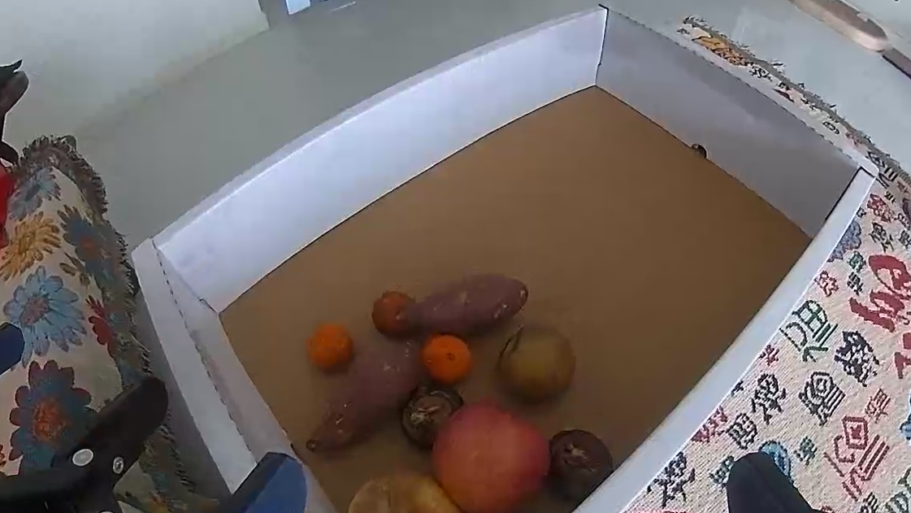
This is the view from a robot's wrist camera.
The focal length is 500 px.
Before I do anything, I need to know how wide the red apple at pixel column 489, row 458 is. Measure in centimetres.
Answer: Approx. 5.9 cm.
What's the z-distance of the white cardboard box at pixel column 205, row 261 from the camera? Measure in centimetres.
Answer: Approx. 31.4 cm.
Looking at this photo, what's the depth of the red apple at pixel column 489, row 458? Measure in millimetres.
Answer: Approx. 249 mm.
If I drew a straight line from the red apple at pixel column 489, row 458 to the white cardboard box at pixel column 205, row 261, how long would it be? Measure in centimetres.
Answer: Approx. 24.9 cm.
